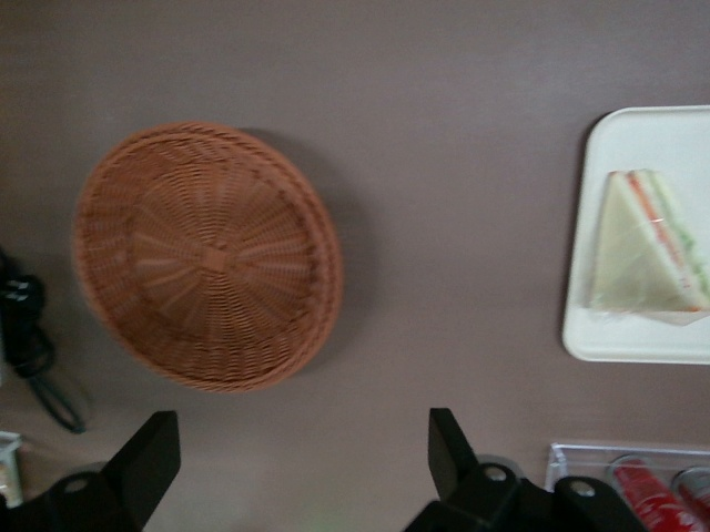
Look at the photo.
From this vantage point, how far off is the surface at (466, 83)? (Unit: cm) Answer: 41.5 cm
What distance separates the surface at (83, 27) from the camera? (Unit: cm) Answer: 44.1 cm
The surface at (31, 112): less than 22 cm from camera? Answer: no
Depth of the surface at (558, 261) from the viewer? (Unit: cm) Answer: 45.8 cm
Would you say the surface at (311, 178) sits under 60 cm away from the camera? Answer: yes
